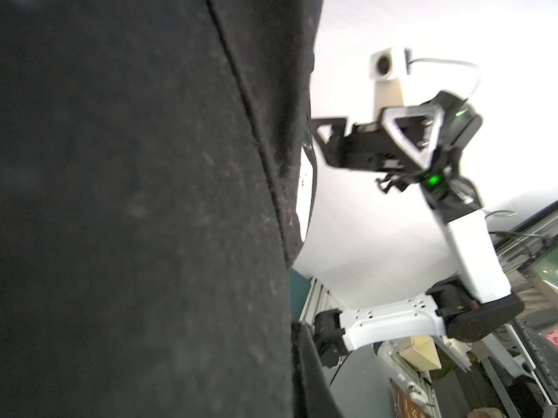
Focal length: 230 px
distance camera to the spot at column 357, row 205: 713 millimetres
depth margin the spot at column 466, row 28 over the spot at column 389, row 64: 254 millimetres
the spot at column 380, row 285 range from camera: 793 millimetres
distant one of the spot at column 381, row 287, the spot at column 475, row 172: the spot at column 381, row 287
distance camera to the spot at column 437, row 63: 551 millimetres
